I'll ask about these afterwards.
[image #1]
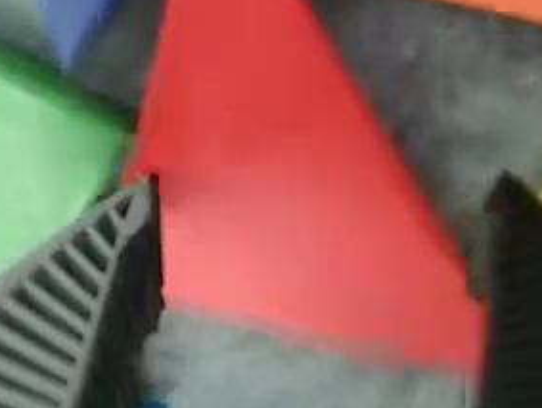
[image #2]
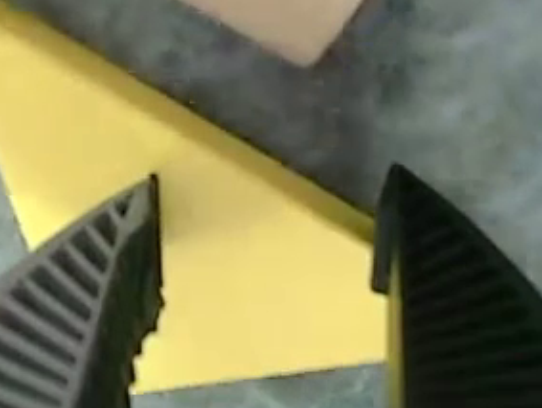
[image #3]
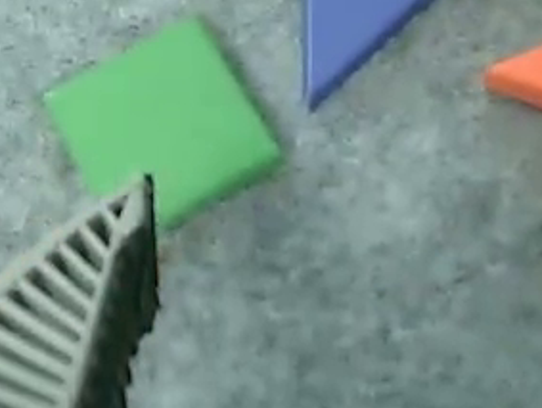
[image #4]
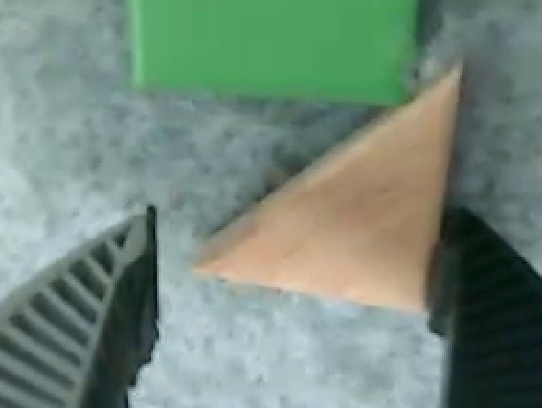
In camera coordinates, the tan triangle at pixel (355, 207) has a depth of 11.2 centimeters.
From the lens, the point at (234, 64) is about 10.6 centimeters away.
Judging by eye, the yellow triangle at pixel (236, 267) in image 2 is 12.9 centimeters from the camera.
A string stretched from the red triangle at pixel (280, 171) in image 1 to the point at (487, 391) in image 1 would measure 4.2 centimeters.
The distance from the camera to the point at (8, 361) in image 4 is 9.1 centimeters.
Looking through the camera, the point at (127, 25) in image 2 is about 11.6 centimeters away.
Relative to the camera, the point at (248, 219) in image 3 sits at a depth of 16.0 centimeters.
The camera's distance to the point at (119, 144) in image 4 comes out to 12.4 centimeters.
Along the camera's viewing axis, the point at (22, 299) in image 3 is 10.2 centimeters out.
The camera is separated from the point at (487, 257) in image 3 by 16.1 centimeters.
